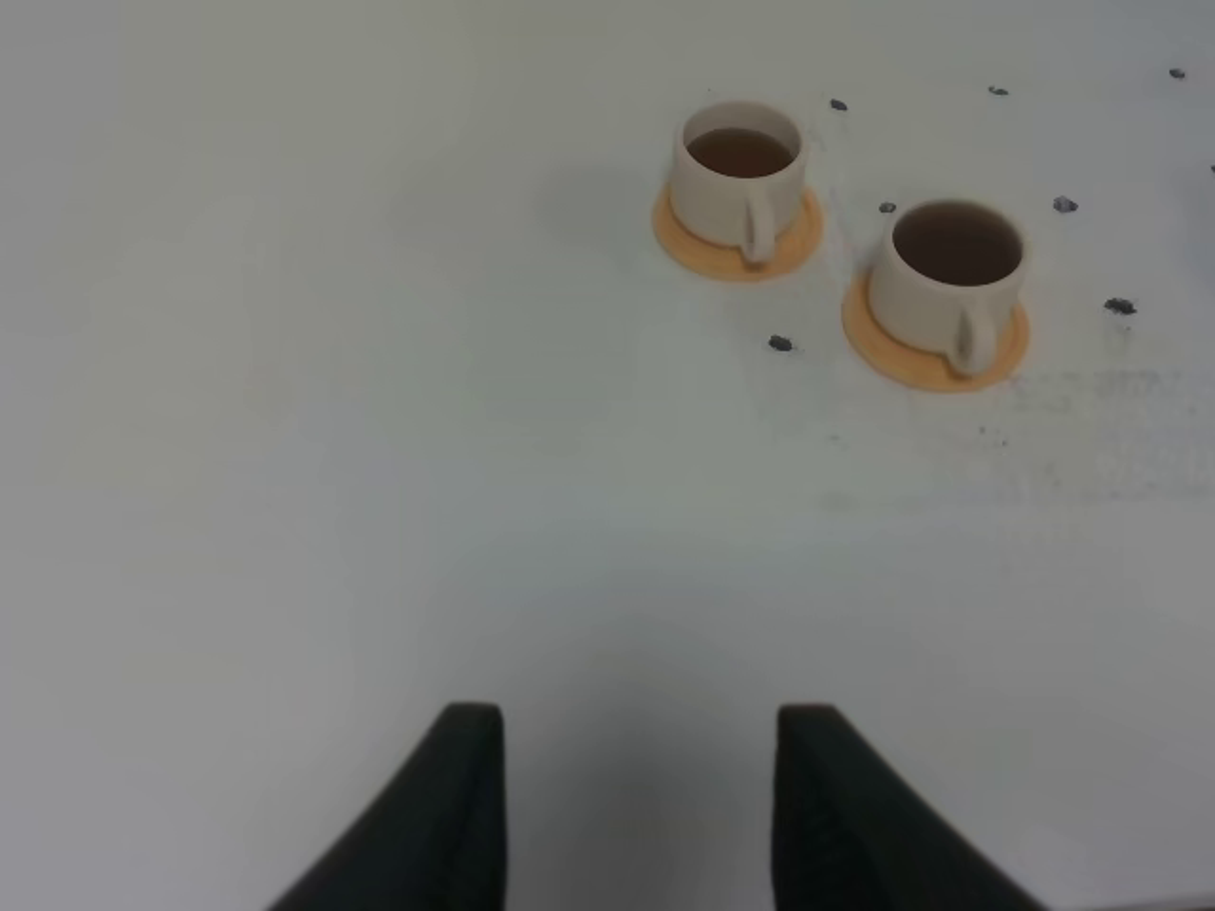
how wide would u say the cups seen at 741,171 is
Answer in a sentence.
The real width of the cups seen at 741,171 is roughly 5.7 cm.
